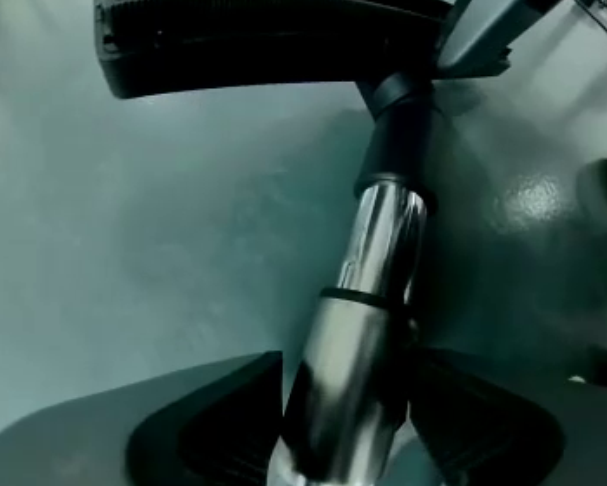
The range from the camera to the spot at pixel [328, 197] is 154 mm.
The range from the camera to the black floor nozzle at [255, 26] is 95 mm.
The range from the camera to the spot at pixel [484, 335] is 132 mm.
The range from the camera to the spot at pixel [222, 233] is 150 mm.
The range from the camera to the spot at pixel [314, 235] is 148 mm.
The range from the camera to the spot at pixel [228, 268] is 145 mm.
